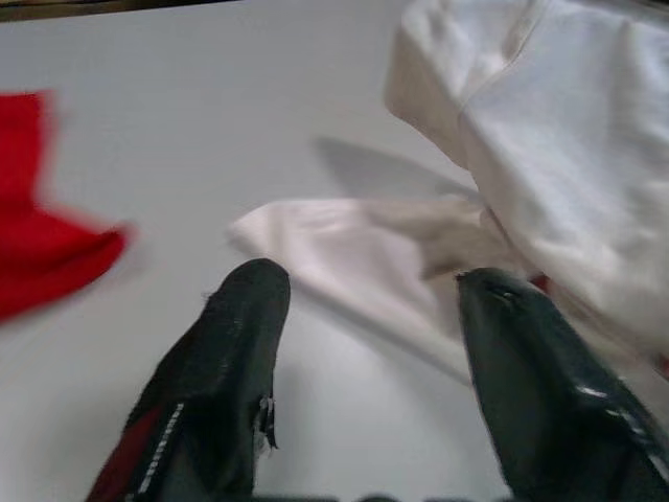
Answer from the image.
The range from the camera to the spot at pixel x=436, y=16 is 0.235 meters.
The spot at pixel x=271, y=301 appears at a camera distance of 0.083 meters.
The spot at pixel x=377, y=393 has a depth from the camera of 0.216 meters.
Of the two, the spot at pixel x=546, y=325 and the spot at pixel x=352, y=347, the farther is the spot at pixel x=352, y=347.
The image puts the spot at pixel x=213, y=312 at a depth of 0.072 meters.
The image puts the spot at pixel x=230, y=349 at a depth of 0.063 meters.
